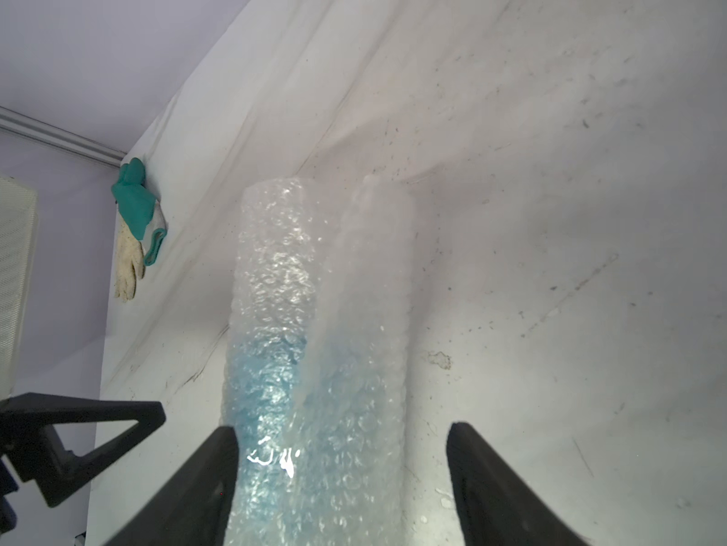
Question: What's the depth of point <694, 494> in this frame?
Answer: About 13.0cm.

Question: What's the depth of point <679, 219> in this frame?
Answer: About 14.0cm.

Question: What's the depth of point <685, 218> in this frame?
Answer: About 13.9cm.

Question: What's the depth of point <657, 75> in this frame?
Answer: About 14.8cm.

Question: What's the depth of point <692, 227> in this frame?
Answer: About 13.8cm.

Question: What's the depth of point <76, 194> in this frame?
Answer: About 60.0cm.

